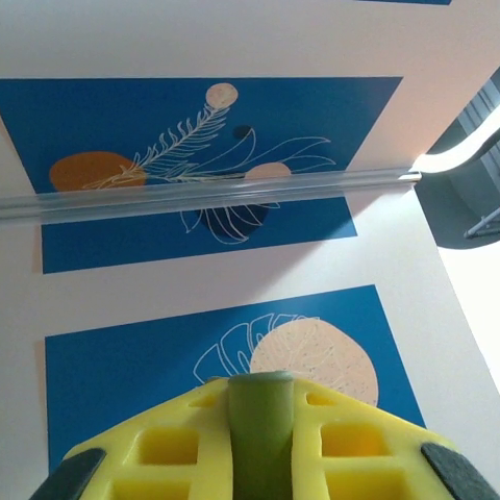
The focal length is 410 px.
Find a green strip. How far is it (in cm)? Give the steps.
Pixel: (261, 427)
Endpoints: (230, 435), (292, 435)
Apparent size = 292 - 230 = 62 px
Real size ~ 1.0 cm
Depth = focal length * real size / apparent size = 410 * 1.0 / 62 = 6.6 cm
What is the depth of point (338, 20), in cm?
55.5
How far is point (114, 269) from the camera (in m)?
0.738
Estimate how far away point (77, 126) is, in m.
0.610
